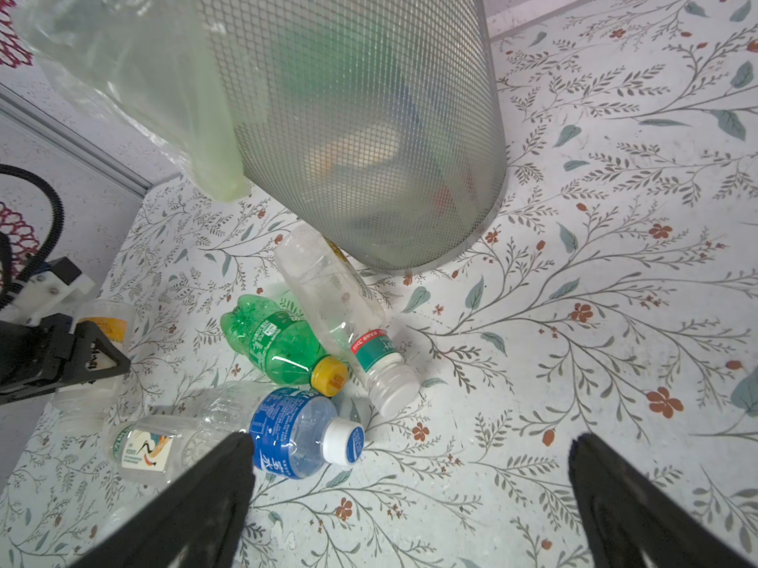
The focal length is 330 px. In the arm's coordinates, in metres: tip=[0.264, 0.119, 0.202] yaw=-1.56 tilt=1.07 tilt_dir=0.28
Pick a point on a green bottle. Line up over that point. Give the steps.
Green bottle: pixel (267, 334)
Spot straight below the gripper: (524, 466)
Gap right in the picture ≈ -0.210 m
Gap up in the picture ≈ 0.105 m
Picture right, in the arm's axes = (cos(yaw), sin(yaw)) = (cos(-1.56), sin(-1.56)) = (0.011, -1.000)
Picture up, in the arm's axes = (-sin(yaw), cos(yaw)) = (1.000, 0.011)
Move = gap right × picture right + gap up × picture up = -0.210 × (0.011, -1.000) + 0.105 × (1.000, 0.011) = (0.103, 0.211) m
Target = tip + move = (0.264, 0.119) + (0.103, 0.211) = (0.367, 0.330) m
Distance to move = √(0.103² + 0.211²) = 0.235 m
Lined up to begin with (within 0.02 m)? 0.235 ≥ 0.02, so no
